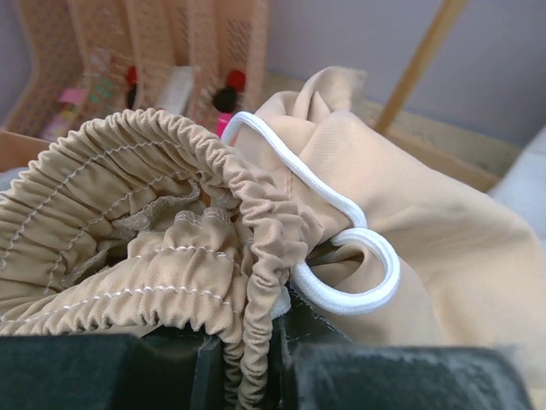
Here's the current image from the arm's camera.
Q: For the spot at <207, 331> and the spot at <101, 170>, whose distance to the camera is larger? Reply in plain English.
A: Probably the spot at <101, 170>.
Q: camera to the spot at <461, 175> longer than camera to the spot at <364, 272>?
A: Yes
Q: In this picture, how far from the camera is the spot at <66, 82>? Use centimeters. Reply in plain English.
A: Roughly 61.0 cm from the viewpoint.
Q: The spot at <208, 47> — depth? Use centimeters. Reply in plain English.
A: Roughly 58.9 cm.
